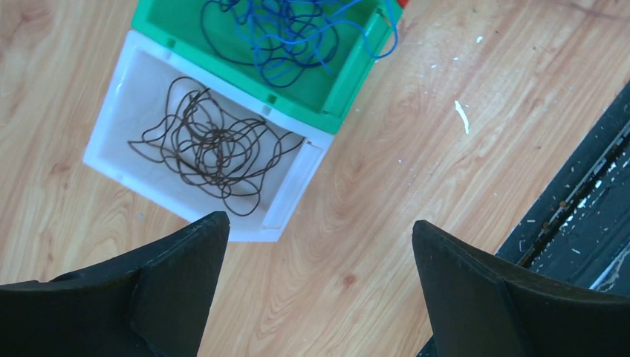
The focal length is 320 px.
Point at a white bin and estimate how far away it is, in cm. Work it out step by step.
Pixel: (149, 66)
Opposite edges: (105, 96), (299, 199)
Apparent size = √((299 − 105)² + (199 − 96)²) = 220 px
Real size ≈ 18.5 cm
Distance from the camera = focal length × real size ÷ apparent size = 320 × 18.5 ÷ 220 = 26.9 cm
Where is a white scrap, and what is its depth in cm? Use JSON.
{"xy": [458, 105], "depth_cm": 31.1}
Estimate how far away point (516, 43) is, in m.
0.29
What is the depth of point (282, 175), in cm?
33.7
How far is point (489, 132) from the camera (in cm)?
31.3
